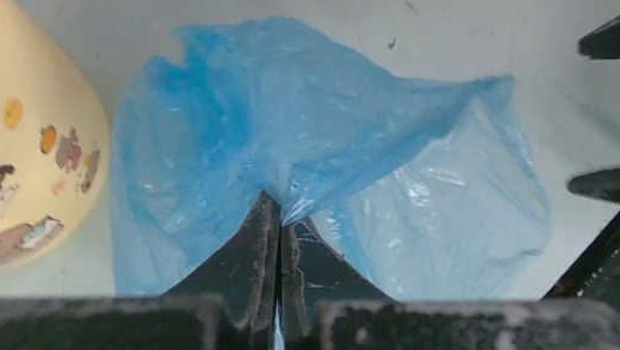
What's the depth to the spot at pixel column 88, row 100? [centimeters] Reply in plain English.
Roughly 42.8 cm from the viewpoint.
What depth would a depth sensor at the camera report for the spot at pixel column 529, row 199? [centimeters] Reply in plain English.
Its depth is about 46.5 cm.
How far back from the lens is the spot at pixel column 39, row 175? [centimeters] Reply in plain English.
That's 35.2 cm.
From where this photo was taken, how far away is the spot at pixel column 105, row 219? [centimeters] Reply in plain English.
I'd say 47.4 cm.
